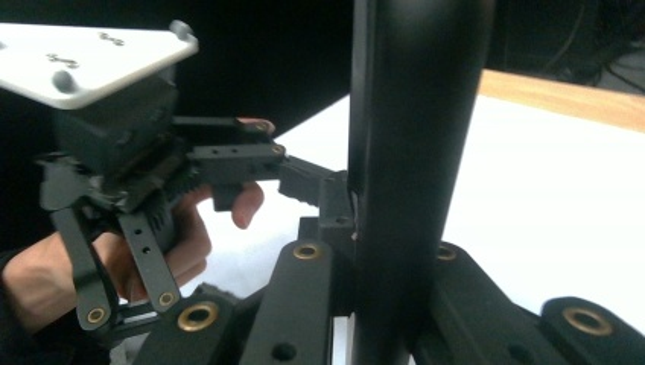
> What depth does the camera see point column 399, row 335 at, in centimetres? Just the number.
6.7
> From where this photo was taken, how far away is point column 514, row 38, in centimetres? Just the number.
136.2
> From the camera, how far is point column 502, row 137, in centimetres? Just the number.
36.8
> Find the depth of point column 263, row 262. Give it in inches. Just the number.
13.2
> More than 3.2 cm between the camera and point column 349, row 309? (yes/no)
yes
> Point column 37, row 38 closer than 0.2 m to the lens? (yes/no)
yes
